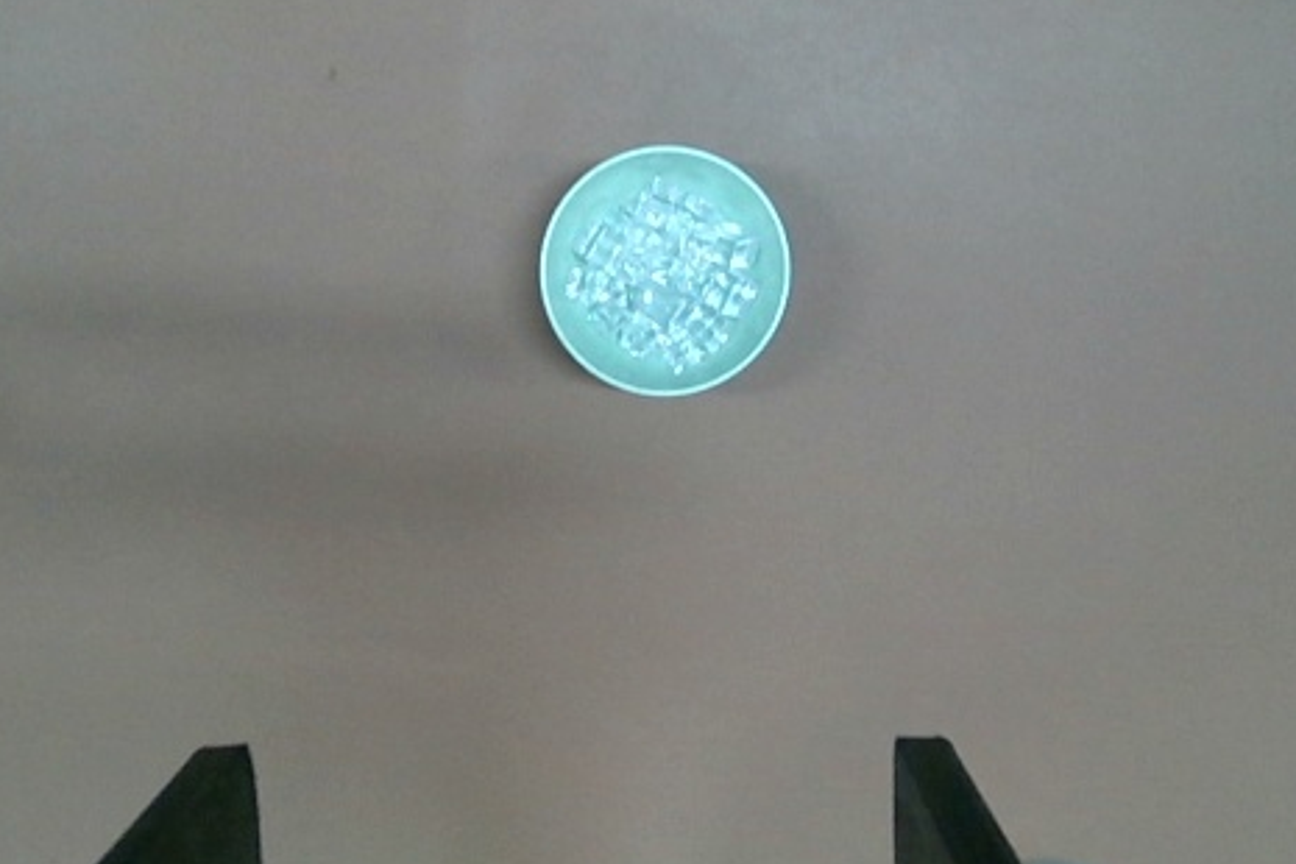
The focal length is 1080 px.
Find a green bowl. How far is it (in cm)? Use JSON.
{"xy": [670, 277], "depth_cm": 61.7}
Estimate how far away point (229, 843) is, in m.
0.14
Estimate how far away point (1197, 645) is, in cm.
68.6
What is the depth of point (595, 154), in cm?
62.5
